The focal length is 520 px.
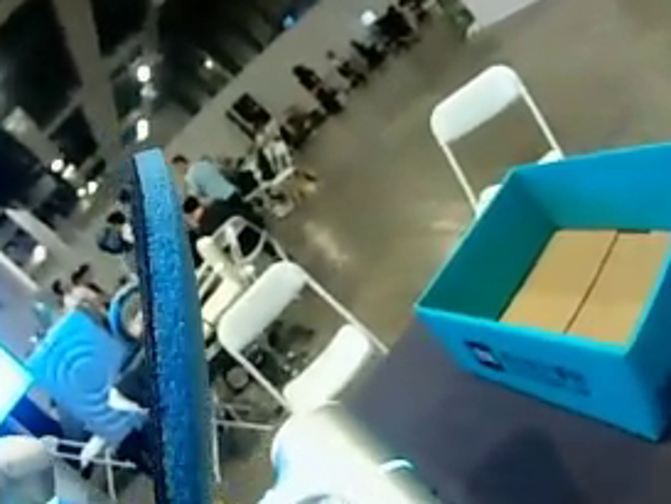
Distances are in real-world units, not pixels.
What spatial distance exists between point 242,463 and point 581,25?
427.6cm

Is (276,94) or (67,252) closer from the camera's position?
(67,252)

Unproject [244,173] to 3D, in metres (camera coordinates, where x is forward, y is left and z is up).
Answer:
(6.710, 1.165, 1.043)

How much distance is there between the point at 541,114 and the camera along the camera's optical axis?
129.23 inches

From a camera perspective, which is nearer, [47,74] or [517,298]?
[517,298]

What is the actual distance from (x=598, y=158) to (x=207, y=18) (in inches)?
298.92

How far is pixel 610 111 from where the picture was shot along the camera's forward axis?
2605 mm

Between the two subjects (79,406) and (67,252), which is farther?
(67,252)

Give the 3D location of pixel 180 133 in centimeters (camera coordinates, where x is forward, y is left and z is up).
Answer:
(715.4, 216.6, 175.0)

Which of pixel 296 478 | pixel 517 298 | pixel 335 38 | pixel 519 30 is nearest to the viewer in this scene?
pixel 296 478

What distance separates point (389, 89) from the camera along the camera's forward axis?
6721mm

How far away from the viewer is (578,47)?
11.600 feet

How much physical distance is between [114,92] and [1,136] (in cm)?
186.4

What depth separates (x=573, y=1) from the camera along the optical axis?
14.143 ft

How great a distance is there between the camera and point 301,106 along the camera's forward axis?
7388 millimetres

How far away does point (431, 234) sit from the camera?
3284 millimetres

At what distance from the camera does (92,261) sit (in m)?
6.33

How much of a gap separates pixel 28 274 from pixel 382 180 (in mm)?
4607

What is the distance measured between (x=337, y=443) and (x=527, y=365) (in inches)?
10.04

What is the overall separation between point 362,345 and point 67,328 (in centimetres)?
195.3

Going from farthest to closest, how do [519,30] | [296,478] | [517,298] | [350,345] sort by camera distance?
[519,30] > [350,345] > [517,298] > [296,478]

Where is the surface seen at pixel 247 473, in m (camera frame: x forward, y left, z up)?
(2.671, 0.457, -1.229)

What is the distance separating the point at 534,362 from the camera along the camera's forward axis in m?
0.54
